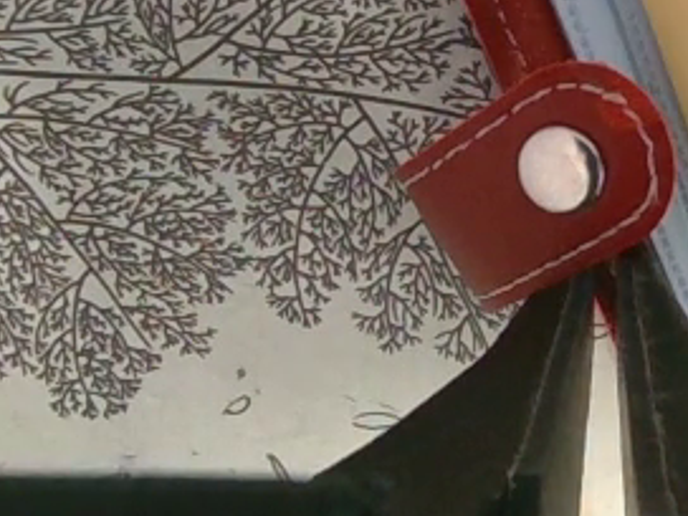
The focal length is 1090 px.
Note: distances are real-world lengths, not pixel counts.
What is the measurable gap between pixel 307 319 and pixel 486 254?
38 mm

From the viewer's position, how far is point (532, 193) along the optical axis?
0.119 m

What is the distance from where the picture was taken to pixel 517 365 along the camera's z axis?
104mm

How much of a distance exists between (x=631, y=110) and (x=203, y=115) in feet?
0.188

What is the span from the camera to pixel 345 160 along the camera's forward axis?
0.480 feet

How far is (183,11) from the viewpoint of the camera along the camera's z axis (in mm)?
141

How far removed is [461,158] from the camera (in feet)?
0.399

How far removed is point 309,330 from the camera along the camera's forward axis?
0.156 meters

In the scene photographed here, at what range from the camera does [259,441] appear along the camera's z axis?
0.537 ft

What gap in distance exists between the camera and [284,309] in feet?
0.509

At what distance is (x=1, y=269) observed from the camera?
0.156 m

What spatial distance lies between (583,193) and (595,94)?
1.1 cm

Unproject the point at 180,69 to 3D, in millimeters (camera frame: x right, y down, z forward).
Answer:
(-20, -24, 144)

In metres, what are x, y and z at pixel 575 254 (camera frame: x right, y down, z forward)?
(0.026, 0.000, 0.121)

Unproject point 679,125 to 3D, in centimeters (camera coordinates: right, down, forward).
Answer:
(4.1, -1.6, 12.8)
